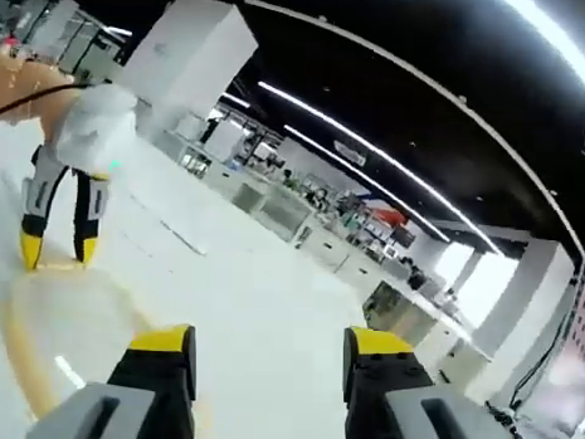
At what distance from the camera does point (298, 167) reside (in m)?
4.522

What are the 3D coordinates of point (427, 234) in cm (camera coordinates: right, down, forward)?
(252.9, 28.8, 453.3)

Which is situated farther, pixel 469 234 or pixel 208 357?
pixel 469 234

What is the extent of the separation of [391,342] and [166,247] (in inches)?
16.69

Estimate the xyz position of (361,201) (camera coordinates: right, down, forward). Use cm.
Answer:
(119.2, -29.8, 446.4)

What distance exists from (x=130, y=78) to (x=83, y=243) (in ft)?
11.775

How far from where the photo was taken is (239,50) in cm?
318.7

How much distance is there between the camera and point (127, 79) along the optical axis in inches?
104.27

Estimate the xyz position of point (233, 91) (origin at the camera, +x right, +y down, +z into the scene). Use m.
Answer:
(-1.063, -2.396, 4.458)

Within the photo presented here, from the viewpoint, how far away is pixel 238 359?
29.1 centimetres

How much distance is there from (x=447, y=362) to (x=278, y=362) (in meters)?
4.139

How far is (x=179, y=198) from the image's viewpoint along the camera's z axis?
725mm

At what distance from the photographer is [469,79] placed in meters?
1.829

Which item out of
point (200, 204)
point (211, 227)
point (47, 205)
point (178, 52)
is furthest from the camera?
point (178, 52)

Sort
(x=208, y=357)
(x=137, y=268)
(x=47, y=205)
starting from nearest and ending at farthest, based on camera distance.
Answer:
(x=47, y=205), (x=208, y=357), (x=137, y=268)

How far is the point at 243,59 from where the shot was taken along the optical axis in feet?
11.136

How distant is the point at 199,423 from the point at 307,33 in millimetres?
3479

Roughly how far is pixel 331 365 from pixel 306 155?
14.167ft

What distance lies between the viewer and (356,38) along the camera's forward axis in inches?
85.00

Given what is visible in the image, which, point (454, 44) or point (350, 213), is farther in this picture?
point (350, 213)

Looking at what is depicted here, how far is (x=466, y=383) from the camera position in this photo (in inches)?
99.80

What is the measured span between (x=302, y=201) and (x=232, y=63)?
2.462 metres
